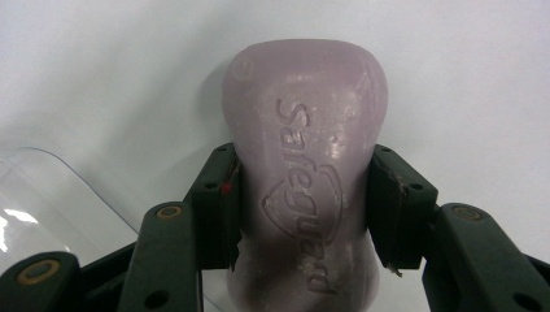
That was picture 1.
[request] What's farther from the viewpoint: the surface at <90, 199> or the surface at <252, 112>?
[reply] the surface at <90, 199>
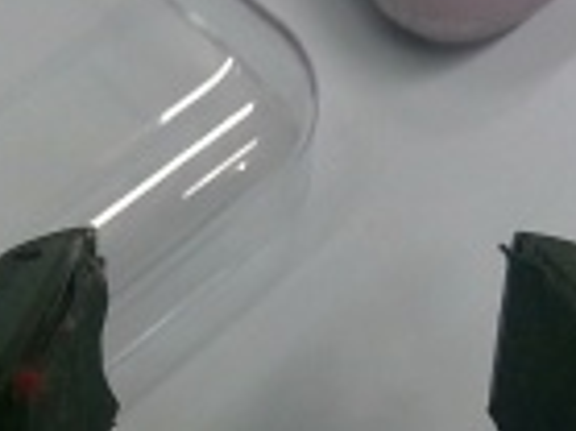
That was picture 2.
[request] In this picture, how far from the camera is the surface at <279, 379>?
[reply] 148 millimeters
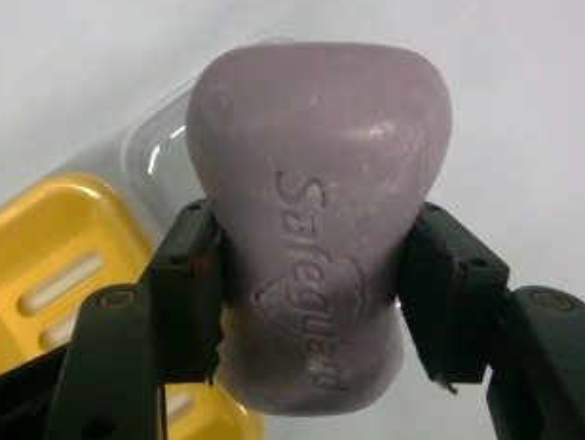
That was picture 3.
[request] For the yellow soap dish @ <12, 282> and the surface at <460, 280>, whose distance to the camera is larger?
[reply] the yellow soap dish @ <12, 282>
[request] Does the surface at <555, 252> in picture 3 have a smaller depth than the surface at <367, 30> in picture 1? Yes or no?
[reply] no
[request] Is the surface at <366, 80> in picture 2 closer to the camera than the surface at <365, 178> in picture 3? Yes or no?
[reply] no
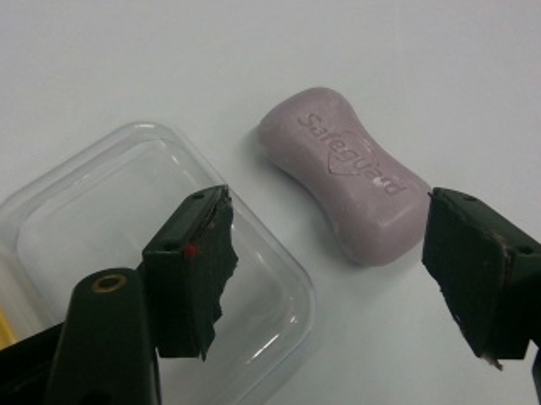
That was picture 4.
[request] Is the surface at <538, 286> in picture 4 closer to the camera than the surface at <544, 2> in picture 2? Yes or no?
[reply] yes
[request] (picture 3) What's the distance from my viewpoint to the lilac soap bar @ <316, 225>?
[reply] 79 millimeters
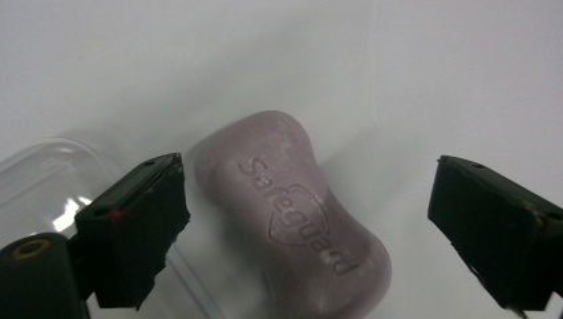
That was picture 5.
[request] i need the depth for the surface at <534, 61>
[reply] 179 millimeters
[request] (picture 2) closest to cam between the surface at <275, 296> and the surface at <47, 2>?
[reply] the surface at <275, 296>
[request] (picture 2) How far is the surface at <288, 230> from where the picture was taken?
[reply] 161 millimeters
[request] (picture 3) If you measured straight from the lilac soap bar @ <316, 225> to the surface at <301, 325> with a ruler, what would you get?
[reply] 23 millimeters
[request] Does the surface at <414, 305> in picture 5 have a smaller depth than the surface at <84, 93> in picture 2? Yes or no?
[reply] yes
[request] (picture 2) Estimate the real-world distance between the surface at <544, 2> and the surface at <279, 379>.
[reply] 85 millimeters
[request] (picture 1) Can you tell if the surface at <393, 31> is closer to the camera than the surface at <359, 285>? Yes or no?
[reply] no
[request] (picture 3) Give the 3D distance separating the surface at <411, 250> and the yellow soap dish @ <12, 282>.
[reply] 163 millimeters
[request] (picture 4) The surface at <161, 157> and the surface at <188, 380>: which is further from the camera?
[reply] the surface at <161, 157>
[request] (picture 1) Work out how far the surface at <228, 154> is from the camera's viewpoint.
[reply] 89 millimeters
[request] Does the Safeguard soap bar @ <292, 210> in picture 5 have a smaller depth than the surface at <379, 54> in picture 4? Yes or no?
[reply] yes
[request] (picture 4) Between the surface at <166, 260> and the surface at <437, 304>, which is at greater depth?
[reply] the surface at <437, 304>
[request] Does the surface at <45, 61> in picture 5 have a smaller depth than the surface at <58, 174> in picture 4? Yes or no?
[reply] yes
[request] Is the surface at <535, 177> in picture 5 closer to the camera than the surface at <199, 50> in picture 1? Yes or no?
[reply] no
